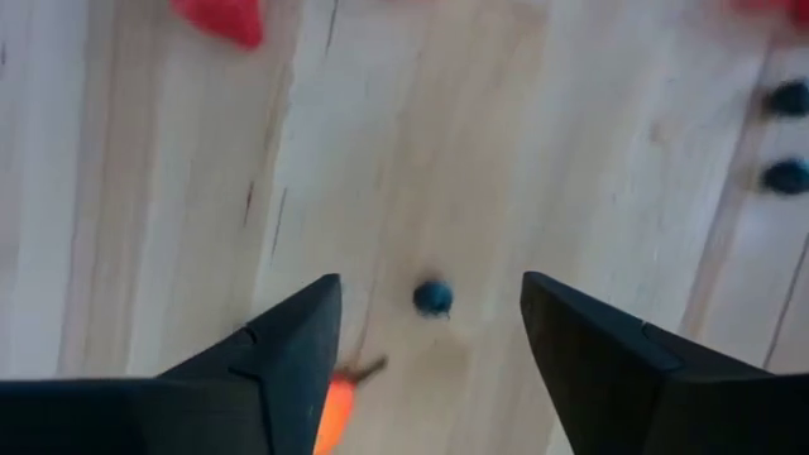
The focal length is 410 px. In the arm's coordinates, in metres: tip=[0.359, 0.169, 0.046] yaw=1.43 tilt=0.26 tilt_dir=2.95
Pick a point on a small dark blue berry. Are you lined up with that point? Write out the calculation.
Small dark blue berry: at (434, 292)
Where the gripper would land: (426, 260)
Offset right in the picture ≈ 0.003 m
Offset up in the picture ≈ -0.013 m
Picture right, in the arm's axes = (cos(yaw), sin(yaw)) = (cos(1.43), sin(1.43)) = (0.140, 0.990)
Picture up, in the arm's axes = (-sin(yaw), cos(yaw)) = (-0.990, 0.140)
Move = offset right * picture right + offset up * picture up = 0.003 * (0.140, 0.990) + (-0.013) * (-0.990, 0.140) = (0.013, 0.001) m
New position = tip + move = (0.359, 0.169) + (0.013, 0.001) = (0.372, 0.170) m
Distance to move = sqrt(0.013^2 + 0.001^2) = 0.013 m
Lined up (within 0.02 m)? 0.013 < 0.02, so yes
